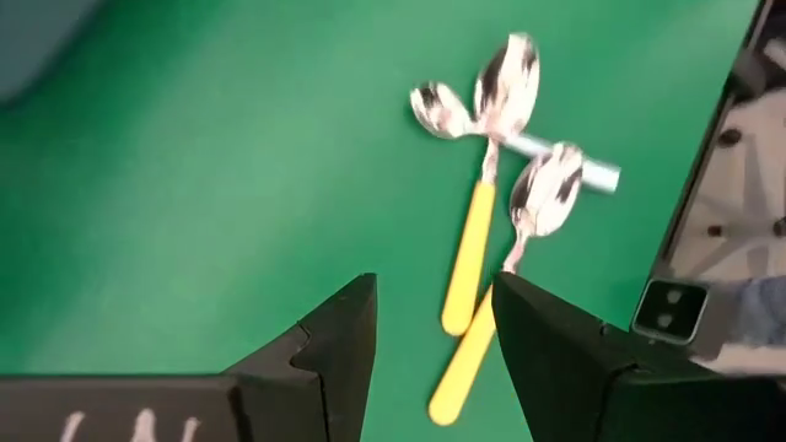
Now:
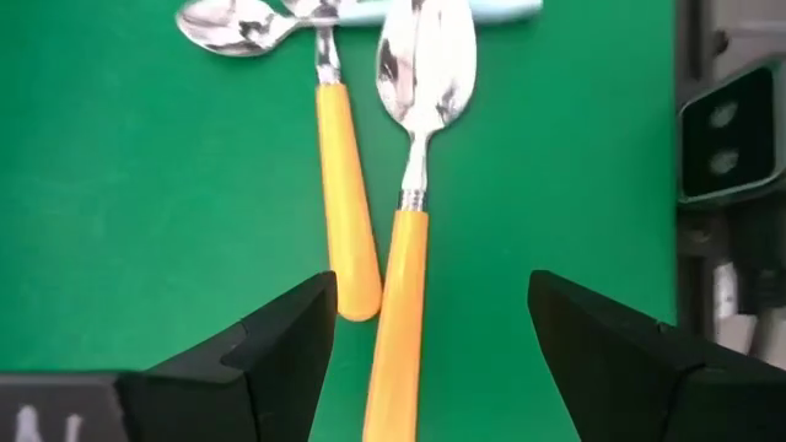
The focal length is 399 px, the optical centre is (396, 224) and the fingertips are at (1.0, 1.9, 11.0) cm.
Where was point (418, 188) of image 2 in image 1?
[511, 267]
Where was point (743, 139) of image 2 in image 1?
[679, 313]
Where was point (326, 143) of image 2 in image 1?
[470, 221]
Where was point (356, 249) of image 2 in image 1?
[465, 291]
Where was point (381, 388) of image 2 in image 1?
[452, 376]
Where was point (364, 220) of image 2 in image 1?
[476, 275]
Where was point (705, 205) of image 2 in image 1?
[643, 336]
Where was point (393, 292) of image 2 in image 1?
[477, 322]
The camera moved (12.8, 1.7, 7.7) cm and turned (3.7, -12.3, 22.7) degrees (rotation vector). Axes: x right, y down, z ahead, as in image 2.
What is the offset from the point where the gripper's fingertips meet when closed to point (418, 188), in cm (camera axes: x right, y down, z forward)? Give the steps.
In image 1: (511, 267)
Lens distortion: small
With the camera's turn undone = (511, 267) rotated by (-3.7, 12.3, -22.7) degrees = (624, 227)
Disparity in x = 624 − 418 = 206 px
Pixels from centre = 624 − 396 = 228 px
Depth = (focal length × move right − pixels from centre × move ahead) ÷ disparity = (399 × 12.8 − 228 × 7.7) ÷ 206 = (5107.2 − 1755.6) ÷ 206 = 3351.6 ÷ 206 = 16.3 cm
Right of the camera = (x − centre x) × depth ÷ focal length = (418 − 396) × 16.3 ÷ 399 = 0.9 cm
Down from the camera = (y − centre y) × depth ÷ focal length = (188 − 224) × 16.3 ÷ 399 = -1.5 cm
From the fingertips = (right, down, depth) − fingertips = (0.9, -1.5, 16.3) − (1.0, 1.9, 11.0) = (-0.1, -3.4, 5.3) cm
Between the fingers? no
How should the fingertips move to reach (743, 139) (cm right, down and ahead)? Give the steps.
In image 1: (679, 313)
Lens distortion: small
With the camera's turn undone = (679, 313) rotated by (-3.7, 12.3, -22.7) degrees = (858, 199)
Disparity in x = 858 − 743 = 115 px
Pixels from centre = 858 − 396 = 462 px
Depth = (focal length × move right − pixels from centre × move ahead) ÷ disparity = (399 × 12.8 − 462 × 7.7) ÷ 115 = (5107.2 − 3557.4) ÷ 115 = 1549.8 ÷ 115 = 13.5 cm
Right of the camera ≈ 11.9 cm
Down from the camera ≈ -2.9 cm
From the fingertips = (right, down, depth) − fingertips = (11.9, -2.9, 13.5) − (1.0, 1.9, 11.0) = (10.9, -4.8, 2.5) cm
Between the fingers? no
